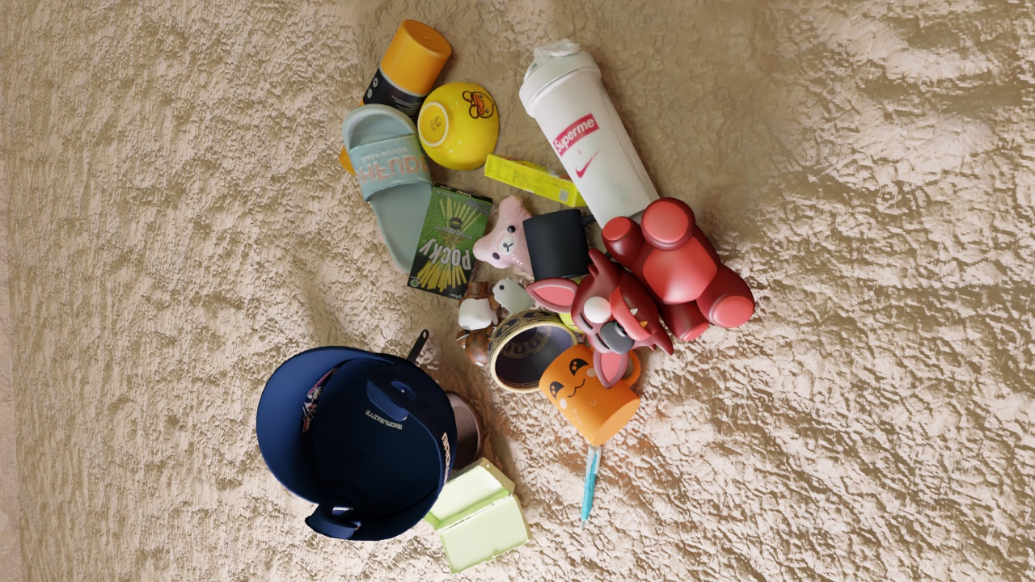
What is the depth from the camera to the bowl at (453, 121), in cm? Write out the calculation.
Opposite edges: (457, 82), (457, 170)
True size across the view ≈ 11.7 cm
Size in the image = 170 - 82 = 88 px
Focal length ≈ 740 px
Depth = focal length × true size / size in the image = 740 × 11.7 / 88 = 98.4 cm
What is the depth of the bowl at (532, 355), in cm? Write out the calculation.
Opposite edges: (558, 314), (497, 384)
True size across the view ≈ 11.5 cm
Size in the image = √((558 - 497)² + (384 - 314)²) = 93 px
Depth = focal length × true size / size in the image = 740 × 11.5 / 93 = 91.5 cm
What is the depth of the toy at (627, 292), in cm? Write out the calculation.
Opposite edges: (599, 382), (740, 276)
True size across the view ≈ 18.6 cm
Size in the image = √((740 - 599)² + (382 - 276)²) = 176 px
Depth = focal length × true size / size in the image = 740 × 18.6 / 176 = 78.2 cm
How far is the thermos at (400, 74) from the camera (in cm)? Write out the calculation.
Opposite edges: (430, 26), (389, 106)
True size across the view ≈ 12.7 cm
Size in the image = √((430 - 389)² + (106 - 26)²) = 90 px
Depth = focal length × true size / size in the image = 740 × 12.7 / 90 = 104.4 cm
